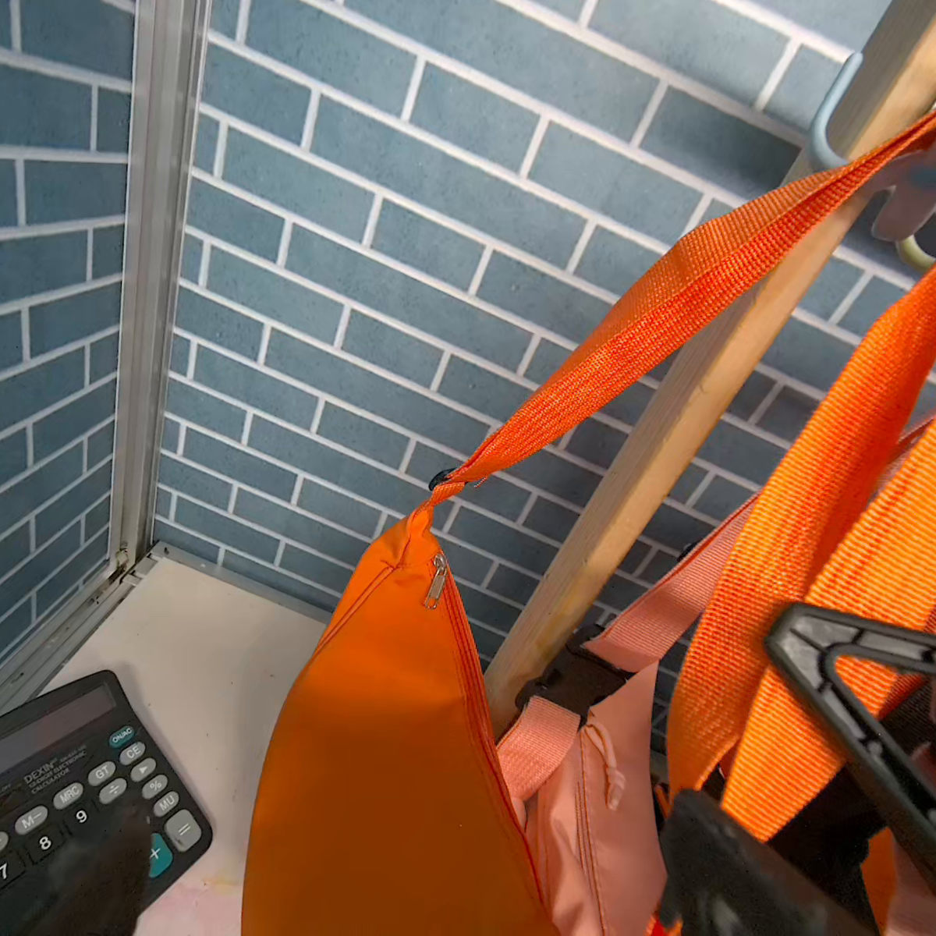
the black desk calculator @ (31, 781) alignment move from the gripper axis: left: 9.5 in, then down: 8.5 in
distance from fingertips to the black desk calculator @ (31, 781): 14.3 in
